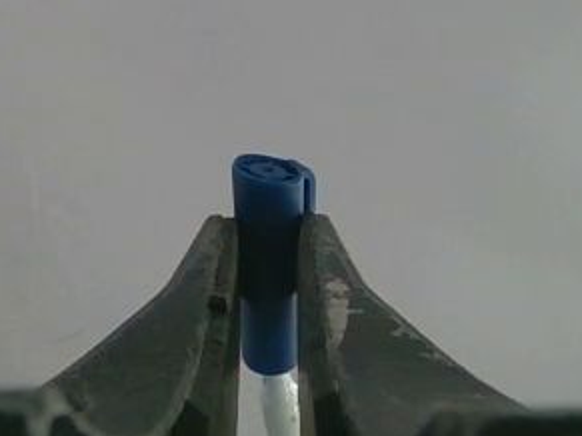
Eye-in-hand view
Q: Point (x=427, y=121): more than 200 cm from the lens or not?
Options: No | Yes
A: No
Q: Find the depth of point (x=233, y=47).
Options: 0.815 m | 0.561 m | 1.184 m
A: 0.815 m
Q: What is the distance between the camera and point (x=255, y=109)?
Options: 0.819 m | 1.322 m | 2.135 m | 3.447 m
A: 0.819 m
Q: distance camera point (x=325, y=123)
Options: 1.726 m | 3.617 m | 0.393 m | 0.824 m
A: 0.824 m
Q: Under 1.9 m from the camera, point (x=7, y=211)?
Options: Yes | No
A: Yes
